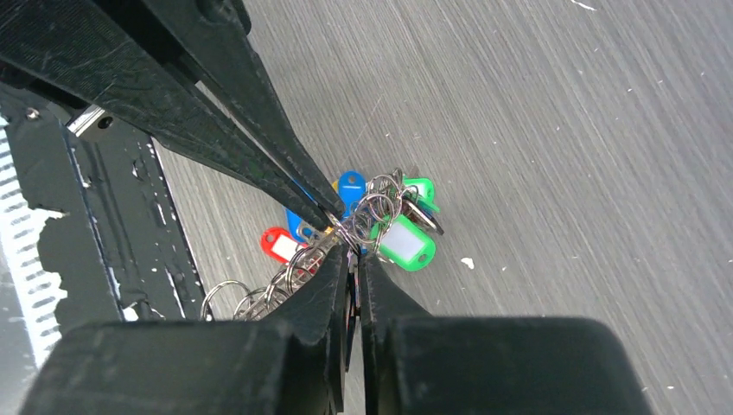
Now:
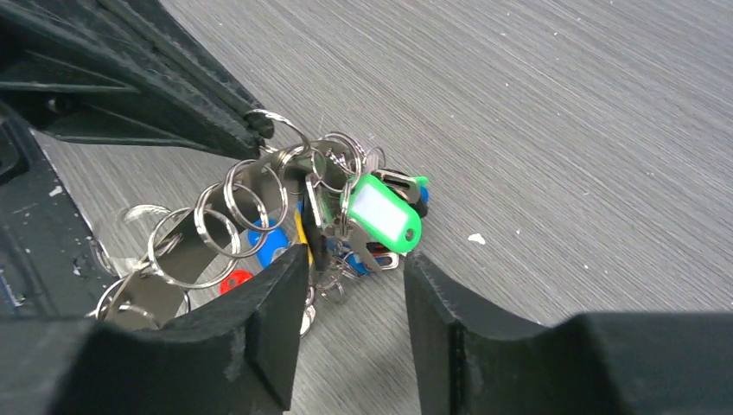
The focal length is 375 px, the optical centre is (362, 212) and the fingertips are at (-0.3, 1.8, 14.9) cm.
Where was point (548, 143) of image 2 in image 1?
[566, 200]
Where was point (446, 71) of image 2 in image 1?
[509, 93]
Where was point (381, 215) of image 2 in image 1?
[403, 244]
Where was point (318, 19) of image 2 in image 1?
out of view
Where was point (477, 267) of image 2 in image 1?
[458, 286]
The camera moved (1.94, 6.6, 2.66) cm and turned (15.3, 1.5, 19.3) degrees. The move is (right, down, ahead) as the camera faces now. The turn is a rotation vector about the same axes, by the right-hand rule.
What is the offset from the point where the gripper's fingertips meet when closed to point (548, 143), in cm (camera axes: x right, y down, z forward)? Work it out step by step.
Same point in image 1: (566, 200)
Lens distortion: small
Without the rotation = (566, 200) rotated by (-15.3, -1.5, -19.3) degrees = (556, 234)
Shift in y = 234 - 143 = 91 px
Pixels from centre = 234 - 212 = 22 px
Depth = (focal length × move down - pixels from centre × move ahead) / shift = (375 × 6.6 - 22 × 2.66) / 91 = (2475 - 58.52) / 91 = 2416.48 / 91 = 26.6 cm
Right of the camera = (x - centre x) × depth / focal length = (548 - 362) × 26.6 / 375 = 13.2 cm
Down from the camera = (y - centre y) × depth / focal length = (143 - 212) × 26.6 / 375 = -4.9 cm
Offset = (right, down, depth) - fingertips = (13.2, -4.9, 26.6) - (-0.3, 1.8, 14.9) = (13.5, -6.7, 11.7) cm
Between the fingers? no
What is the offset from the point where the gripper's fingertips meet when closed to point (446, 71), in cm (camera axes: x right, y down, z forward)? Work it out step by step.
Same point in image 1: (509, 93)
Lens distortion: small
Without the rotation = (509, 93) rotated by (-15.3, -1.5, -19.3) degrees = (461, 159)
Shift in y = 159 - 71 = 88 px
Pixels from centre = 159 - 212 = -53 px
Depth = (focal length × move down - pixels from centre × move ahead) / shift = (375 × 6.6 - (-53) × 2.66) / 88 = (2475 - (-140.98)) / 88 = 2615.98 / 88 = 29.7 cm
Right of the camera = (x - centre x) × depth / focal length = (446 - 362) × 29.7 / 375 = 6.7 cm
Down from the camera = (y - centre y) × depth / focal length = (71 - 212) × 29.7 / 375 = -11.2 cm
Offset = (right, down, depth) - fingertips = (6.7, -11.2, 29.7) - (-0.3, 1.8, 14.9) = (7.0, -13.0, 14.8) cm
Between the fingers? no
